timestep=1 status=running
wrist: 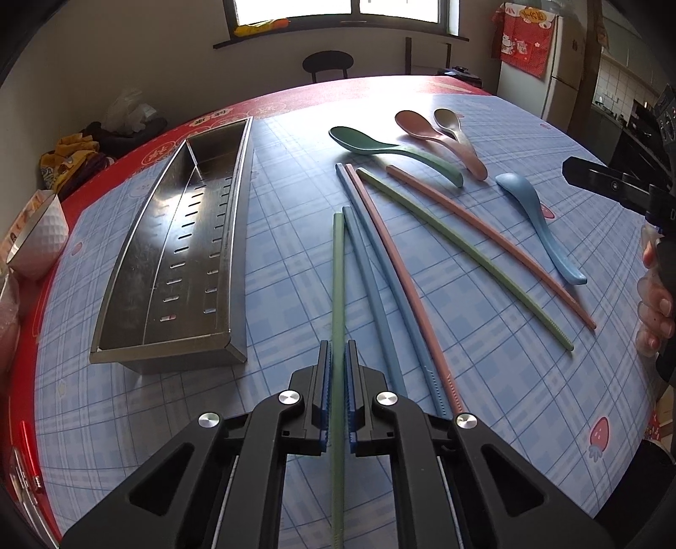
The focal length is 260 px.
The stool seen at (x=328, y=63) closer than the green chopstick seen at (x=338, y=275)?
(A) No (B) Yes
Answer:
A
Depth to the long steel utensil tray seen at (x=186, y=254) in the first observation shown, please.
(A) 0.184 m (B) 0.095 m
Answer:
A
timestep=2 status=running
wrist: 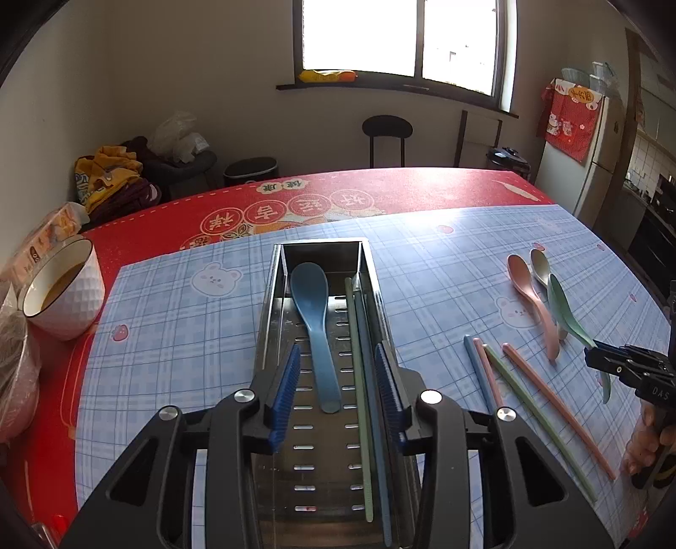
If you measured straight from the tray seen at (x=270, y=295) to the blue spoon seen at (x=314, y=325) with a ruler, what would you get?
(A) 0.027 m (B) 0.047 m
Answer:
B
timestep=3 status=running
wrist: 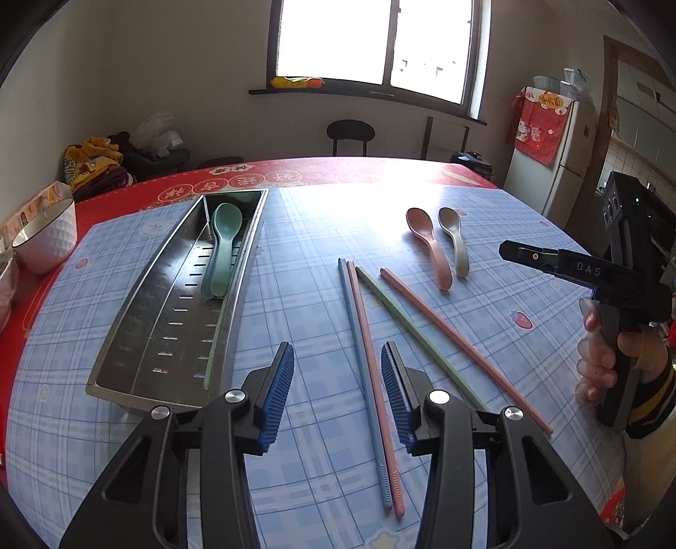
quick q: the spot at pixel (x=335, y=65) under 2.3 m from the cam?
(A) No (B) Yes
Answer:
B
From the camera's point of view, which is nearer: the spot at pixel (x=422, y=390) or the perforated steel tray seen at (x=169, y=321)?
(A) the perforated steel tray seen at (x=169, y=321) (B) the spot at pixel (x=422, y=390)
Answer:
B
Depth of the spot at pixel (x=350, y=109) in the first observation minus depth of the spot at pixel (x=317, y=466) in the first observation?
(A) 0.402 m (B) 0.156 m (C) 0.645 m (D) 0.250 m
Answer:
D
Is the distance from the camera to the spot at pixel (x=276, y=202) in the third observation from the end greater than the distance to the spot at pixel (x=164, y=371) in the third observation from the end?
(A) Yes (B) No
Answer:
A
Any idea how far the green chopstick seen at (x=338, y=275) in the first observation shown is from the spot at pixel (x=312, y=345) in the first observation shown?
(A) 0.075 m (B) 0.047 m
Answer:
B
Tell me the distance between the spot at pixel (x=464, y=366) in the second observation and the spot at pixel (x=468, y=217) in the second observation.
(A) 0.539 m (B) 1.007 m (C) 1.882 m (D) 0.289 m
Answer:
D
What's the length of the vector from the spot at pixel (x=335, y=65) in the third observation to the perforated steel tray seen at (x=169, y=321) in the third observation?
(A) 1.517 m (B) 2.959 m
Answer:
A
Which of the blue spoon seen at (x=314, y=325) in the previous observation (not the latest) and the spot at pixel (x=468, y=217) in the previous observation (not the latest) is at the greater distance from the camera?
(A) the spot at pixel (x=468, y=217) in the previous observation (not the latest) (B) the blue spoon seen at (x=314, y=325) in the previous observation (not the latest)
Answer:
A
